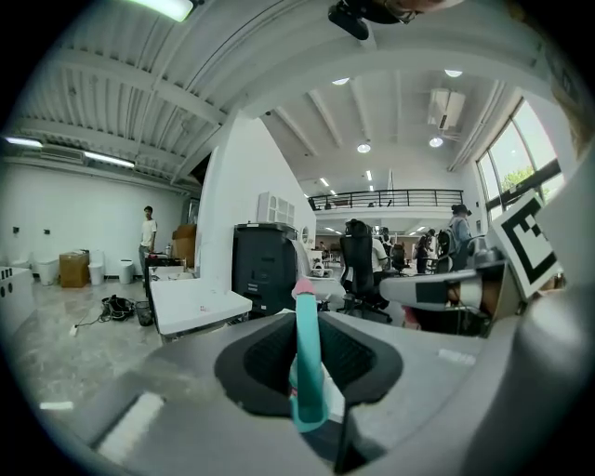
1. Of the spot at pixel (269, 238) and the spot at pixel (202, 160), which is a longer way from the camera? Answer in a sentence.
Of the pair the spot at pixel (269, 238) and the spot at pixel (202, 160), the one farther out is the spot at pixel (202, 160).
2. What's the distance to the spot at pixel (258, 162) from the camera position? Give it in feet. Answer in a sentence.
The camera is separated from the spot at pixel (258, 162) by 8.2 ft.
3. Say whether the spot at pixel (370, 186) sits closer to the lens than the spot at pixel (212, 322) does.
No
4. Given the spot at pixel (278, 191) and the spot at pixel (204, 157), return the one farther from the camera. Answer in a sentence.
From the camera's viewpoint, the farther of the spot at pixel (278, 191) and the spot at pixel (204, 157) is the spot at pixel (278, 191).
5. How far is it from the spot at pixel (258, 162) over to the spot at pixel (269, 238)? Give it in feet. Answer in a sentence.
From the spot at pixel (258, 162) to the spot at pixel (269, 238) it is 6.7 ft.
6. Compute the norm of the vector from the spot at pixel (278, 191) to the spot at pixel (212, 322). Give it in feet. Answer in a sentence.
A string stretched from the spot at pixel (278, 191) to the spot at pixel (212, 322) would measure 9.8 ft.
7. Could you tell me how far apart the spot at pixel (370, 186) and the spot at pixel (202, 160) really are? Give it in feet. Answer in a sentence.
As the crow flies, the spot at pixel (370, 186) to the spot at pixel (202, 160) is 20.3 ft.
